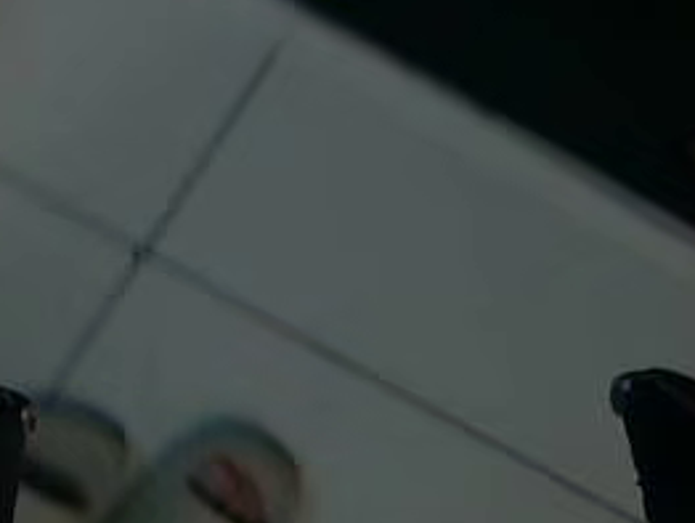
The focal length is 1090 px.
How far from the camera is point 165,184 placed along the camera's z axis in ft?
2.267

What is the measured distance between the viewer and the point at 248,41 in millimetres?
647

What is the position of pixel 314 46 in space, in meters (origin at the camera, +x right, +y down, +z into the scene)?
(-0.021, -0.130, 0.656)

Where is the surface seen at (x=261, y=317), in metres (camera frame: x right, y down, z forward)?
(-0.060, 0.038, 0.744)

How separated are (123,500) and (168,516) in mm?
36

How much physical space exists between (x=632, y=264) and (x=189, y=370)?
30.9 centimetres

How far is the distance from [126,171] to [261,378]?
18.3 cm

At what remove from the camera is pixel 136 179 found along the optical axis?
2.256 feet

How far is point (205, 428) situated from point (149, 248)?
0.503ft

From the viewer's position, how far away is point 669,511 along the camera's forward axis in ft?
0.354

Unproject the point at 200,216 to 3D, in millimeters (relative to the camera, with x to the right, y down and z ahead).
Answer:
(-97, -30, 706)

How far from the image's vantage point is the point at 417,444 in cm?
80.1

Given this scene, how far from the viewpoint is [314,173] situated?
69.6 cm

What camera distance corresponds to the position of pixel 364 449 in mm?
803

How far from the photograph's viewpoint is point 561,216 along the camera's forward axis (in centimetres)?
72.2

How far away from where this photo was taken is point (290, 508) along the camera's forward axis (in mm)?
824
